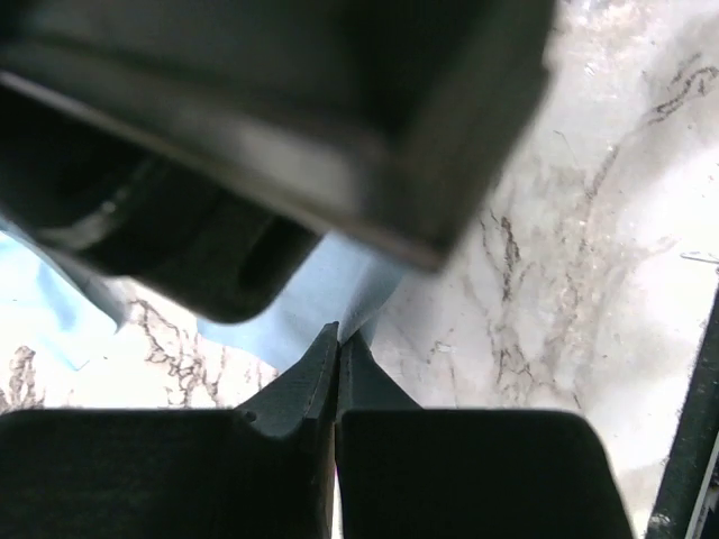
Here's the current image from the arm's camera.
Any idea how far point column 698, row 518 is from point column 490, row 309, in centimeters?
approx 11.4 cm

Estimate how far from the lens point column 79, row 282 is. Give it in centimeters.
I'd estimate 20.4 cm.

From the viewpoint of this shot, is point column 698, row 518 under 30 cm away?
yep

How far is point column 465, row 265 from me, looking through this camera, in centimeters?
16.3 cm, roughly.

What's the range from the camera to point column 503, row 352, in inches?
Point column 503, row 352 sits about 6.6 in away.

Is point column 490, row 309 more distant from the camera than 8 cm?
yep

